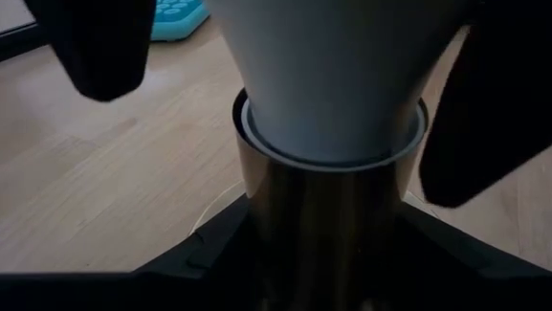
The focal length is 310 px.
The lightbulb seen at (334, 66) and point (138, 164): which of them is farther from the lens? Point (138, 164)
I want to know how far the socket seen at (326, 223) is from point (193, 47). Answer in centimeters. 26.1 cm
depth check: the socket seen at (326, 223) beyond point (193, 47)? No
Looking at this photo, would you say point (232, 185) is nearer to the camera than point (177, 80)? Yes
